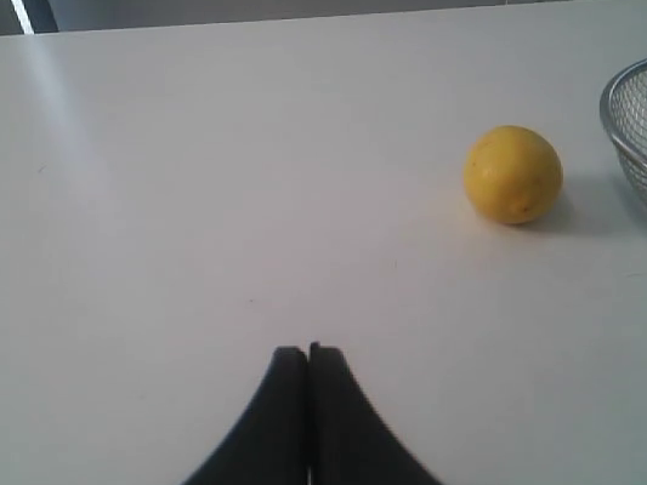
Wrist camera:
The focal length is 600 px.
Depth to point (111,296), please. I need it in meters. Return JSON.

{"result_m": 0.344}

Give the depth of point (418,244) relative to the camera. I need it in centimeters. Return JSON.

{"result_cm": 36.8}

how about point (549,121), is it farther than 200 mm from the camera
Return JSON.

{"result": true}

